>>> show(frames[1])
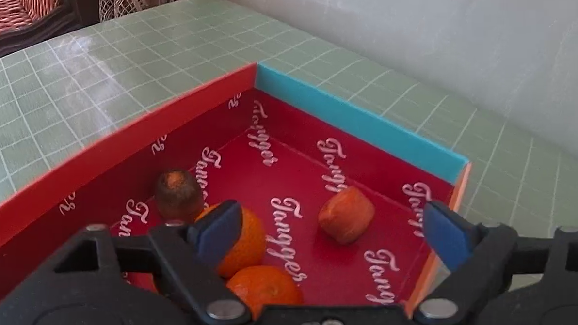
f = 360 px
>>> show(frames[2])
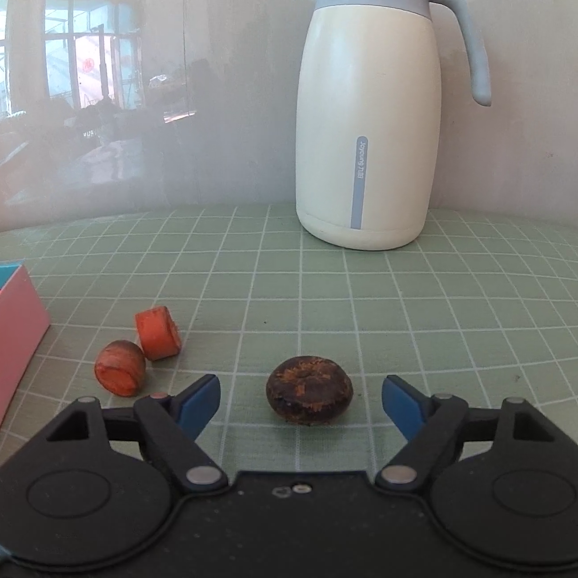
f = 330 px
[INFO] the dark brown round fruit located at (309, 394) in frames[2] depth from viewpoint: 14.2 centimeters.
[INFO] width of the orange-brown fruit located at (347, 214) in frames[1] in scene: 3.3 centimeters.
